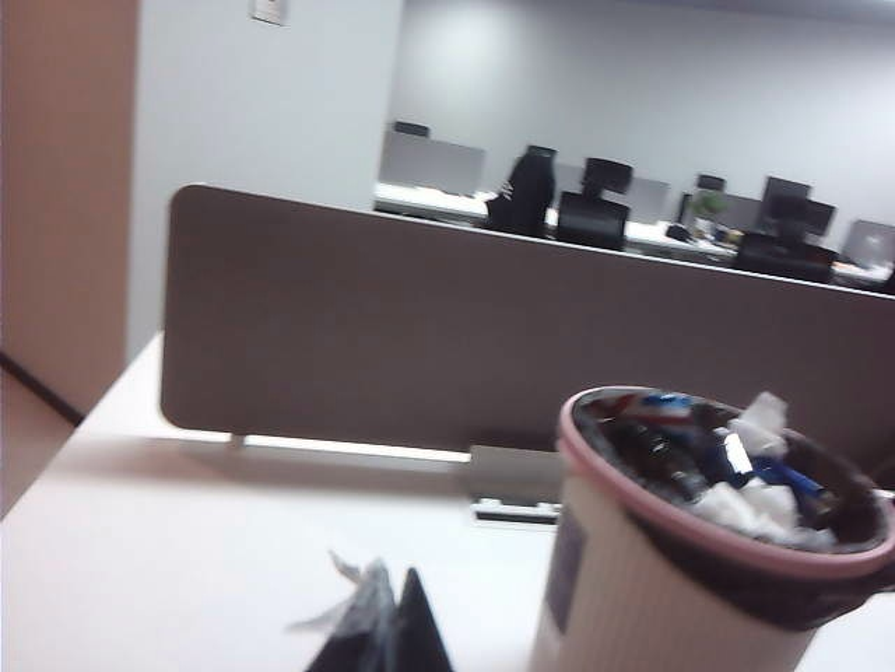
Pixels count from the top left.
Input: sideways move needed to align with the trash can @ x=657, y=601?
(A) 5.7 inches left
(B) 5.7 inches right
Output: (B) 5.7 inches right
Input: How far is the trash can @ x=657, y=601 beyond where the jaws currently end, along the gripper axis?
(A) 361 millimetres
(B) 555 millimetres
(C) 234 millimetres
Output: (C) 234 millimetres
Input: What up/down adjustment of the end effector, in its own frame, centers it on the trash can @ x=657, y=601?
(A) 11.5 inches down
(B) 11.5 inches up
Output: (A) 11.5 inches down
